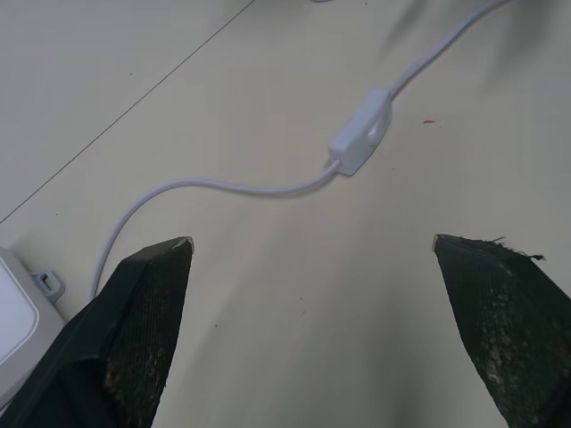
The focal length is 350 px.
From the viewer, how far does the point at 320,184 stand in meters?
0.217

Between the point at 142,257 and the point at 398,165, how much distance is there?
17.2 cm

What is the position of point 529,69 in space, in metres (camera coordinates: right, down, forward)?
(0.163, -0.098, 0.231)

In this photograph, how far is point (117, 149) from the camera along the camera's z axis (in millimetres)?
279

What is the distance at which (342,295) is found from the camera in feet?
0.576

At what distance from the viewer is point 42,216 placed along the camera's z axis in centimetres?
25.7

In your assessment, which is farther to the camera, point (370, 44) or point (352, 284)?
point (370, 44)

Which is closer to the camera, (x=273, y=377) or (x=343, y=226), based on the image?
(x=273, y=377)

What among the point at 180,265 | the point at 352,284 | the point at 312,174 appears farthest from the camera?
the point at 312,174

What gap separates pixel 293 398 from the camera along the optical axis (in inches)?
6.08

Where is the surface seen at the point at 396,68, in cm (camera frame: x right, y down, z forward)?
(8.2, -10.9, 25.8)

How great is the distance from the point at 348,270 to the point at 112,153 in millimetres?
210

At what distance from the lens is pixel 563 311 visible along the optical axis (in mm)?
61

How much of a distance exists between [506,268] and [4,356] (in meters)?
0.216

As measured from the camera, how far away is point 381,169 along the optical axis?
0.699 feet

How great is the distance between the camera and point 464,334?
8.6 cm

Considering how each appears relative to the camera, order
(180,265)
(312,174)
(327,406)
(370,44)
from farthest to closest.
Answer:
1. (370,44)
2. (312,174)
3. (327,406)
4. (180,265)

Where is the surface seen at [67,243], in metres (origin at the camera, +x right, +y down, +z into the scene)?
(-0.148, 0.019, 0.236)

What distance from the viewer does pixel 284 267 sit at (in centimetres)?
19.2

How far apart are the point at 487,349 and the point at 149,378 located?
0.072 m

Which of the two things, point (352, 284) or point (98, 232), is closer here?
point (352, 284)

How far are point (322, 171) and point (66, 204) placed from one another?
0.623 ft

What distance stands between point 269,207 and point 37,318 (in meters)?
0.137
